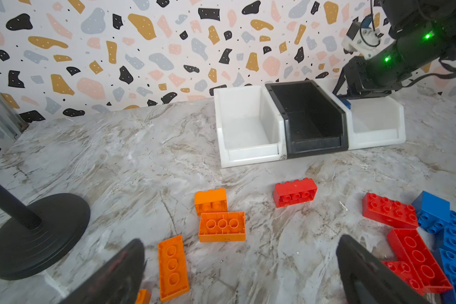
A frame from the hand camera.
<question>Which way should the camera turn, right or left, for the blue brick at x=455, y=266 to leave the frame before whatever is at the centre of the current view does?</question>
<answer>left</answer>
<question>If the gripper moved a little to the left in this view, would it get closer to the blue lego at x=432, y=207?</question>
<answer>no</answer>
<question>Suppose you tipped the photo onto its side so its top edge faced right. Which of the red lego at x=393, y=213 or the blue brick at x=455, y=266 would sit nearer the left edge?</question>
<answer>the blue brick</answer>
